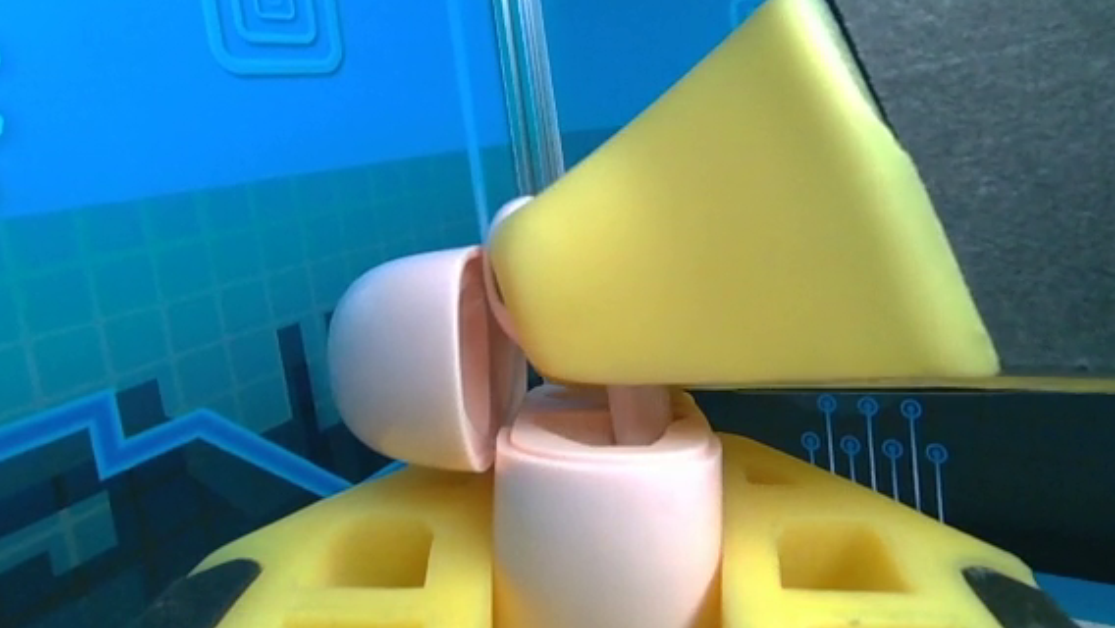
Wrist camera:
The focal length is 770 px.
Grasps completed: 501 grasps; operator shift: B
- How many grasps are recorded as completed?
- 501 grasps
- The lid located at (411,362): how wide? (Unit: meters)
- 0.017 m
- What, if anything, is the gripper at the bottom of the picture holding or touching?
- A pale pink case
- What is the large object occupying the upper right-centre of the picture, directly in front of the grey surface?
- It is a smooth, plain yellow wedge-like piece that tapers towards its lower left end.
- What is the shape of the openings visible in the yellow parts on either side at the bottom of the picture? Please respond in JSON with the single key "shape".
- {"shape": "roughly rectangular"}
